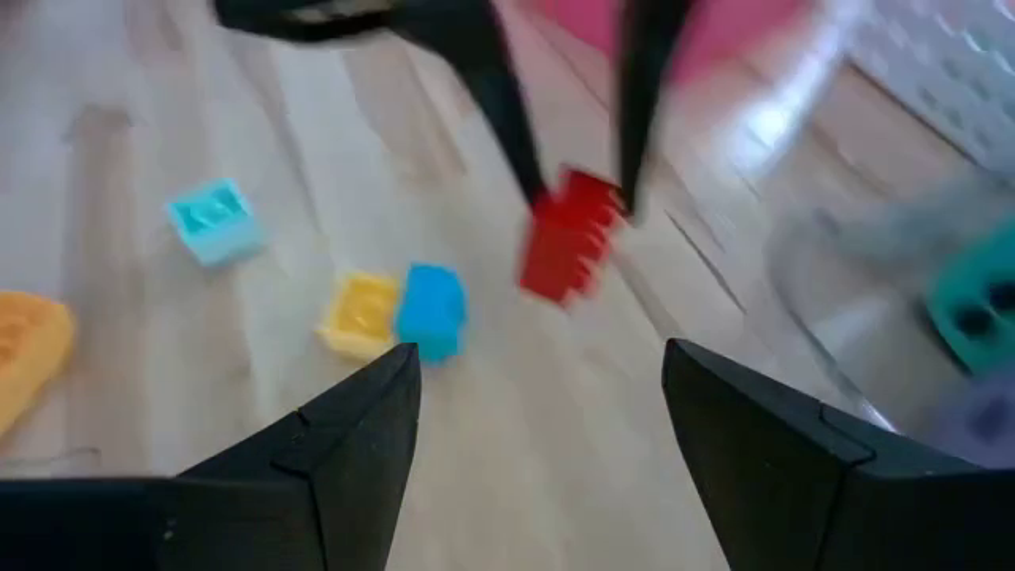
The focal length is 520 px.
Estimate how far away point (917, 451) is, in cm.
6.2
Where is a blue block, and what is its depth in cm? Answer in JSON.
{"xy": [219, 230], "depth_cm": 24.2}
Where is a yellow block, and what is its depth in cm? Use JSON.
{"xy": [354, 330], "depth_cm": 21.8}
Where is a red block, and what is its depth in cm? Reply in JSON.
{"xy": [576, 216], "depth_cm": 15.6}
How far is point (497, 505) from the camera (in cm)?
20.1
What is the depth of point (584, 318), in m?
0.247
